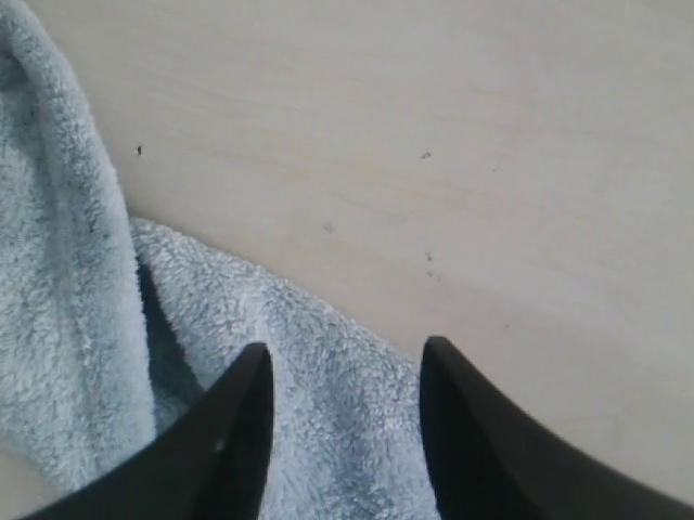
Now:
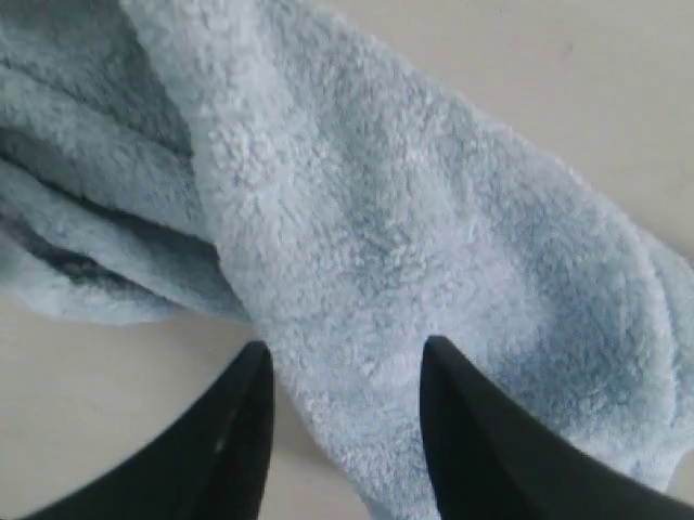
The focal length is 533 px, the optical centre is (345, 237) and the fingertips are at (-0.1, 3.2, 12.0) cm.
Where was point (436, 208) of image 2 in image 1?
[411, 472]
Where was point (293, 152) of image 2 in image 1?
[294, 425]
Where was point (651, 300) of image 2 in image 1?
out of view
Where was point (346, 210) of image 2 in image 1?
[337, 476]
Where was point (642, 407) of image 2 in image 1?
out of view
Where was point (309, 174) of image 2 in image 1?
[307, 444]
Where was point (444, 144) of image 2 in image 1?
[414, 413]
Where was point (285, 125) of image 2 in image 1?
[288, 403]
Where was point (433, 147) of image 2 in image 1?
[406, 416]
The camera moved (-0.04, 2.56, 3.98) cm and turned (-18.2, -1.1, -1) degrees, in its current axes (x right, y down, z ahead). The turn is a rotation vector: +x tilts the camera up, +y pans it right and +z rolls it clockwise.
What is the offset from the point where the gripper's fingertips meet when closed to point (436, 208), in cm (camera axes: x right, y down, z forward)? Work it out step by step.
Same point in image 1: (411, 472)
Lens distortion: small
Without the rotation = (411, 472) rotated by (18.2, 1.1, 1) degrees = (413, 291)
Disparity in y = 291 − 208 = 83 px
Pixels from centre = 291 − 237 = 54 px
Depth = (focal length × move down − pixels from centre × move ahead) ÷ disparity = (533 × 2.56 − 54 × 3.98) ÷ 83 = (1364.48 − 214.92) ÷ 83 = 1149.56 ÷ 83 = 13.9 cm
Right of the camera = (x − centre x) × depth ÷ focal length = (436 − 345) × 13.9 ÷ 533 = 2.4 cm
Down from the camera = (y − centre y) × depth ÷ focal length = (208 − 237) × 13.9 ÷ 533 = -0.8 cm
From the fingertips = (right, down, depth) − fingertips = (2.4, -0.8, 13.9) − (-0.1, 3.2, 12.0) = (2.5, -4.0, 1.9) cm
Between the fingers? no
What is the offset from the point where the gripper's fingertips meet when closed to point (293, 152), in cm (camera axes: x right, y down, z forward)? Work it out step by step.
Same point in image 1: (294, 425)
Lens distortion: small
Without the rotation = (294, 425) rotated by (18.2, 1.1, 1) degrees = (305, 248)
Disparity in y = 248 − 152 = 96 px
Pixels from centre = 248 − 237 = 11 px
Depth = (focal length × move down − pixels from centre × move ahead) ÷ disparity = (533 × 2.56 − 11 × 3.98) ÷ 96 = (1364.48 − 43.78) ÷ 96 = 1320.7 ÷ 96 = 13.8 cm
Right of the camera = (x − centre x) × depth ÷ focal length = (293 − 345) × 13.8 ÷ 533 = -1.3 cm
Down from the camera = (y − centre y) × depth ÷ focal length = (152 − 237) × 13.8 ÷ 533 = -2.2 cm
From the fingertips = (right, down, depth) − fingertips = (-1.3, -2.2, 13.8) − (-0.1, 3.2, 12.0) = (-1.2, -5.4, 1.8) cm
Between the fingers? no
